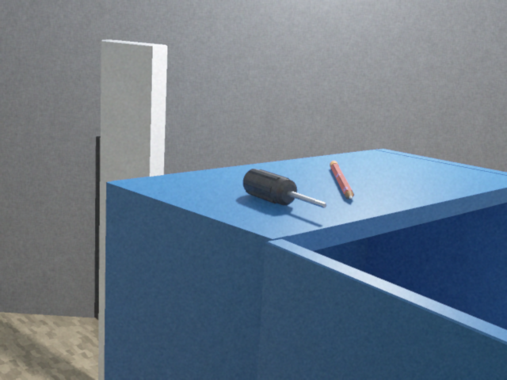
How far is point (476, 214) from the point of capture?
0.785 meters

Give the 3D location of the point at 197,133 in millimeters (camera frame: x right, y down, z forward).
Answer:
(-261, -265, 3400)

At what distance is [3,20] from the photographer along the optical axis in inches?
130.31

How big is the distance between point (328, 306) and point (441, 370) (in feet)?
0.276

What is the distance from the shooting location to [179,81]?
335.0 centimetres

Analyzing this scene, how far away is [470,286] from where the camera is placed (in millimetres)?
800

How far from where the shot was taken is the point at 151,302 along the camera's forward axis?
0.588m

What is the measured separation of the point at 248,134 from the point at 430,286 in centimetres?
259.4

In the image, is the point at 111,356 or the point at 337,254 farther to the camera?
the point at 337,254

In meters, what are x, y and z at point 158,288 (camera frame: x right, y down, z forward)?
(-0.076, 0.079, 0.579)

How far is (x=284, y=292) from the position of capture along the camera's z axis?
1.514 ft

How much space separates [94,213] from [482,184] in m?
2.967

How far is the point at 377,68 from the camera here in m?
3.315

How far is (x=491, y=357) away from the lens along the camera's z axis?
0.342m

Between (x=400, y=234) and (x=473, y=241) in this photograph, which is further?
(x=400, y=234)

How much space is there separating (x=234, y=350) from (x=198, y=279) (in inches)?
2.33
